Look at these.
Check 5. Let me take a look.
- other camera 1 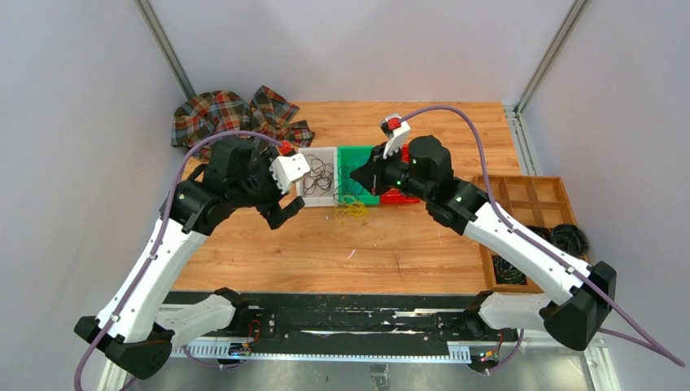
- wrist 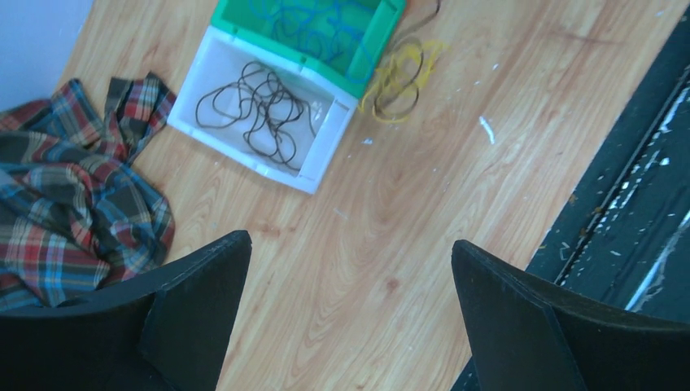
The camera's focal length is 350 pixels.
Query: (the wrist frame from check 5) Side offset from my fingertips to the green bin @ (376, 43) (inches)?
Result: About 0.9 inches right.
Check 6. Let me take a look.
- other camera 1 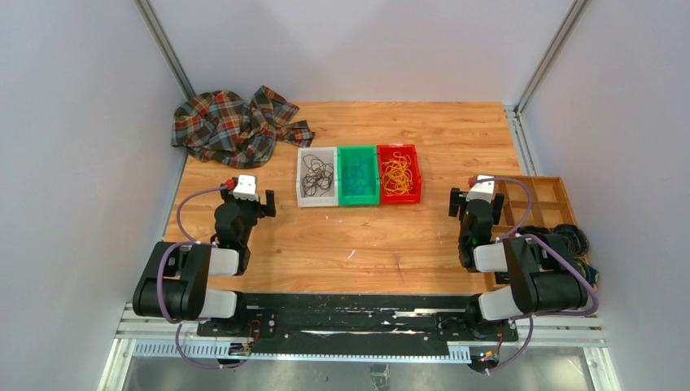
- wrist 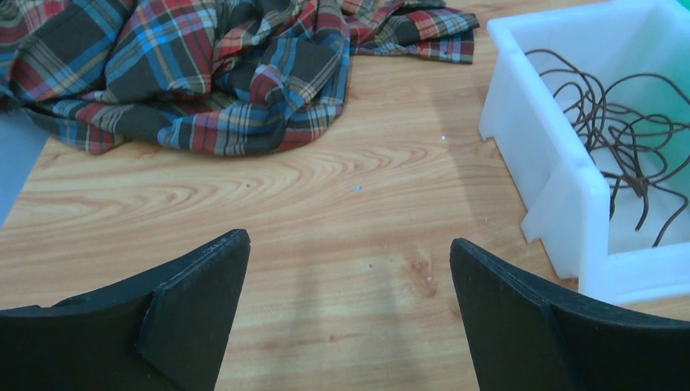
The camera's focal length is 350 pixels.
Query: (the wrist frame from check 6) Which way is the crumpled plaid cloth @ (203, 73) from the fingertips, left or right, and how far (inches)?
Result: 4.9 inches left or so.
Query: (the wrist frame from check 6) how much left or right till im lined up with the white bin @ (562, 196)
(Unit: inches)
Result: Roughly 4.3 inches right for the white bin @ (562, 196).
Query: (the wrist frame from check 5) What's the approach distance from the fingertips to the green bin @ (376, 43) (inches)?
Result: 11.8 inches in the pointing direction.
